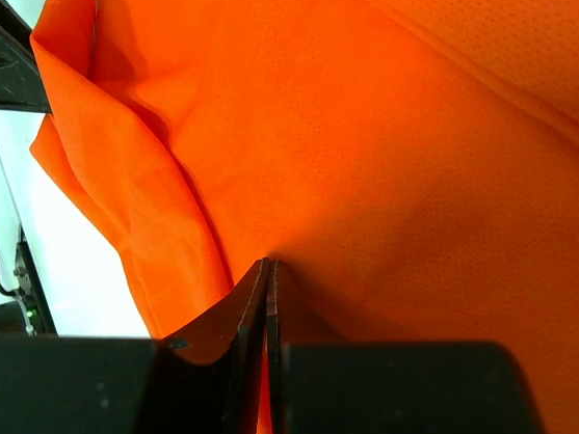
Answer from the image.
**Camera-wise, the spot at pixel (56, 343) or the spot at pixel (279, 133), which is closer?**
the spot at pixel (56, 343)

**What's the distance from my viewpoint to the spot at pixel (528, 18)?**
83mm

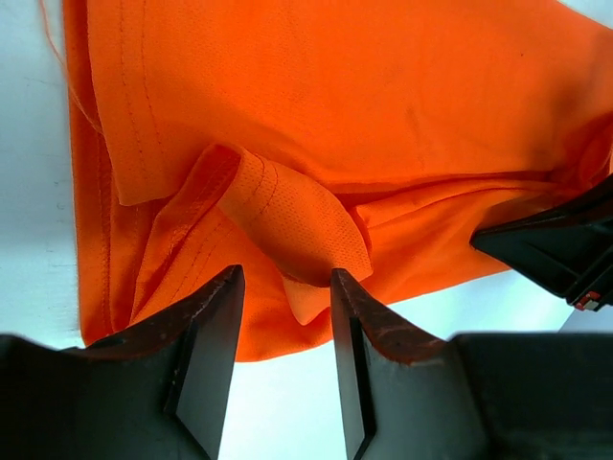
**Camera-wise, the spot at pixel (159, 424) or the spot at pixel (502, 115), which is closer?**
the spot at pixel (159, 424)

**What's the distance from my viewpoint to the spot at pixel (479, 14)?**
205mm

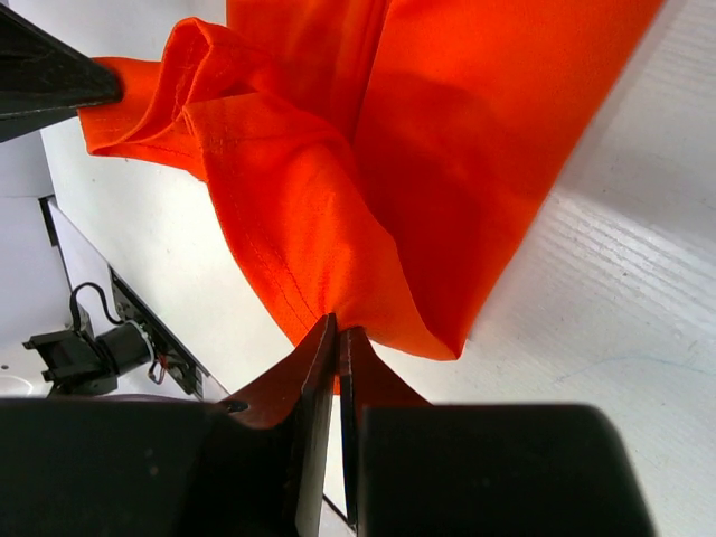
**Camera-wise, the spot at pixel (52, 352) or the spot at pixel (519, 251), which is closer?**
the spot at pixel (519, 251)

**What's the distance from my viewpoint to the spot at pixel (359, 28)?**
208mm

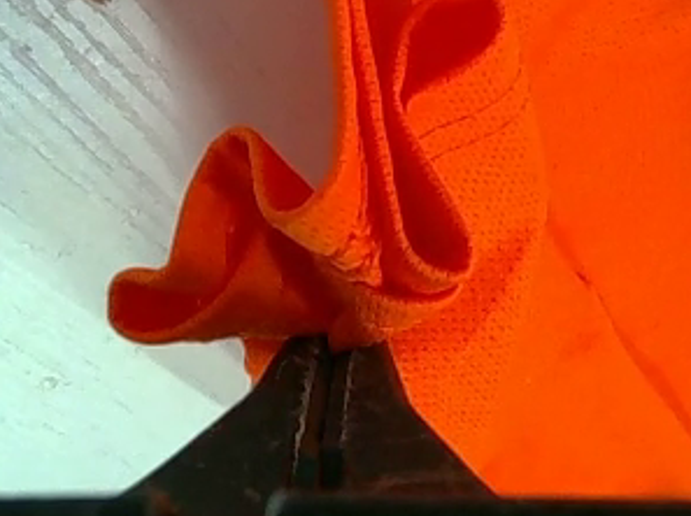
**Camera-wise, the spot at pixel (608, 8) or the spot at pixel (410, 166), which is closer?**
the spot at pixel (410, 166)

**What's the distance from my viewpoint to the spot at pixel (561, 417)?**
293mm

